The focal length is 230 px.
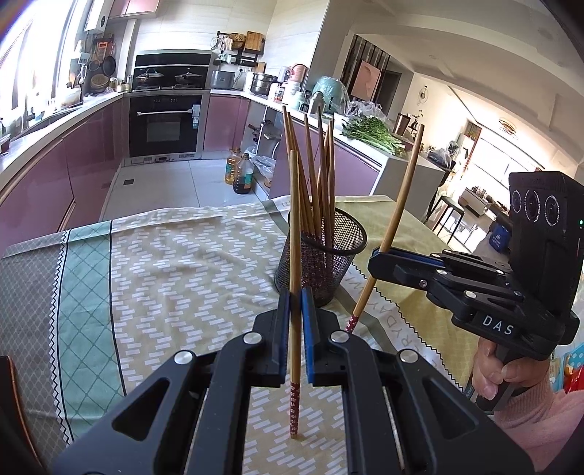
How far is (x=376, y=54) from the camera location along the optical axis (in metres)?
2.714

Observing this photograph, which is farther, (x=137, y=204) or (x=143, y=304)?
(x=137, y=204)

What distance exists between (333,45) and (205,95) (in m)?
1.296

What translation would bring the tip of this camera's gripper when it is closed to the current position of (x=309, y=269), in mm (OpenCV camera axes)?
(16, -2, 96)

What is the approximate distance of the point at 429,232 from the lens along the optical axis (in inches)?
19.91

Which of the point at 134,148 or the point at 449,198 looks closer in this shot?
the point at 134,148

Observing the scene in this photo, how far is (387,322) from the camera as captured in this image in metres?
0.264

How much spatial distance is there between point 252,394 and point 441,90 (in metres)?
6.093

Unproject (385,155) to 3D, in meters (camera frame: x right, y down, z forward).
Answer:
(0.344, -0.304, 0.754)

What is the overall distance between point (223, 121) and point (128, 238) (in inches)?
87.60

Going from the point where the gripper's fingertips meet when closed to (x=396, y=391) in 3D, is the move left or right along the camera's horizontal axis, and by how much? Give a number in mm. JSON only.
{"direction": "right", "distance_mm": 35}

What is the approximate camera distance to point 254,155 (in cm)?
183.6

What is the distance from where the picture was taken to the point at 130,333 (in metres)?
0.168

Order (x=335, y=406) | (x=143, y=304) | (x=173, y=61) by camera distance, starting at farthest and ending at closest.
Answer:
(x=173, y=61)
(x=143, y=304)
(x=335, y=406)

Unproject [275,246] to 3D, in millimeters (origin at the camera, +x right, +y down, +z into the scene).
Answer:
(-27, 14, 333)

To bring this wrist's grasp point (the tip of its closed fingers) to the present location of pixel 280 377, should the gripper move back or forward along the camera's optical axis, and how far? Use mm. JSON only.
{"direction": "back", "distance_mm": 64}

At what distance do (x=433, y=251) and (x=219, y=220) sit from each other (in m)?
0.449

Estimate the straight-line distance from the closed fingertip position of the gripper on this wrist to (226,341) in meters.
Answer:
0.122

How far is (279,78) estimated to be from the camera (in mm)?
1680

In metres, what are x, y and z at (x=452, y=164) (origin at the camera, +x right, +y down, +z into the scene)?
(1.917, -0.877, 2.132)

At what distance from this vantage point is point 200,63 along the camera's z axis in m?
1.772

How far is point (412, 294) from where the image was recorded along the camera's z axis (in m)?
0.315

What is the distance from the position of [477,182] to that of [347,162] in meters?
6.235

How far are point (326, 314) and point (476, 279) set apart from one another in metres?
0.132

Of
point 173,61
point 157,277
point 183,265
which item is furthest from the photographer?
point 173,61

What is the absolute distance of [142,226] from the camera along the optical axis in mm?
276

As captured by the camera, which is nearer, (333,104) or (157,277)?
(157,277)
